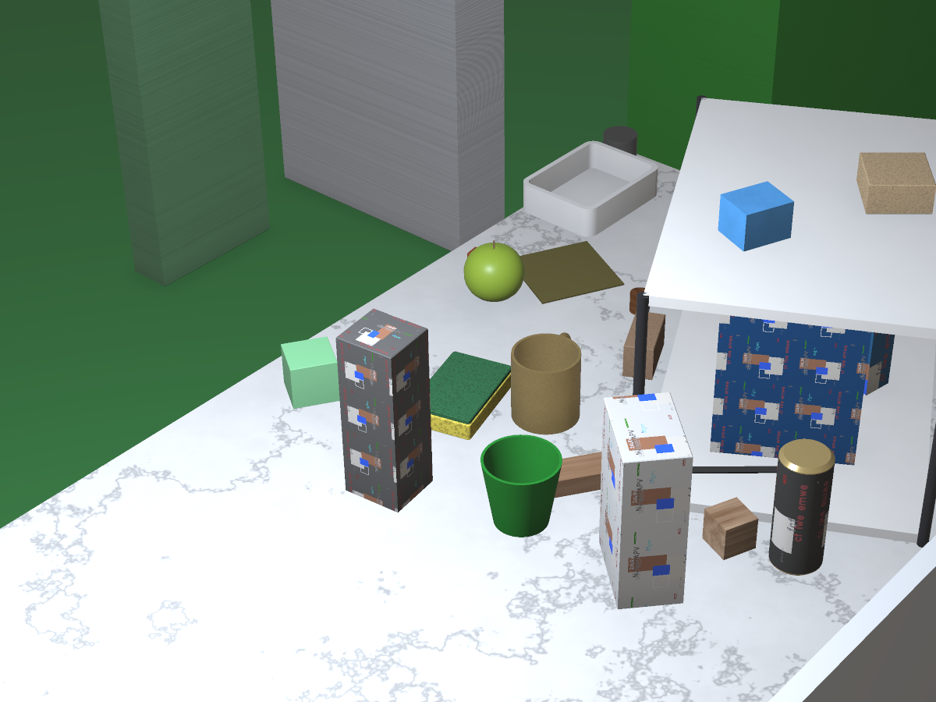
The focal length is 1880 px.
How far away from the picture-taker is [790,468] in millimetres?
1775

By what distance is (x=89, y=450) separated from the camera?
305.2cm

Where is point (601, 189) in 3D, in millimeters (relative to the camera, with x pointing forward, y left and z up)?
(2471, -175, 212)

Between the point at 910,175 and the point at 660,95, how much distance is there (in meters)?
1.444

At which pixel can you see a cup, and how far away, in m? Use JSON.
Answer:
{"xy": [521, 483], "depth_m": 1.934}

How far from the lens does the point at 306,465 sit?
2002 mm

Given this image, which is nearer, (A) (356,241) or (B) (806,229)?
(B) (806,229)

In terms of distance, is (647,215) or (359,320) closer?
(359,320)

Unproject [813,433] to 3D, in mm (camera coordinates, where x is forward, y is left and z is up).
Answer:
(1954, -358, -85)

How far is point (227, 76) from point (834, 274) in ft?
5.865

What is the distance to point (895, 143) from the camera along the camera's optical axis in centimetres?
203.6

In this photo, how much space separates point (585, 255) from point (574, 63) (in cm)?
192.6

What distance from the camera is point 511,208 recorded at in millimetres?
3669

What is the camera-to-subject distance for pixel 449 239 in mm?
3524

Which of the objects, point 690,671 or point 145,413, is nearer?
point 690,671

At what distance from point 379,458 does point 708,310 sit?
1.216ft

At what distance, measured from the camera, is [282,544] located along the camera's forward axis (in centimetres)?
189.6

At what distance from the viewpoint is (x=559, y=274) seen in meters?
2.301
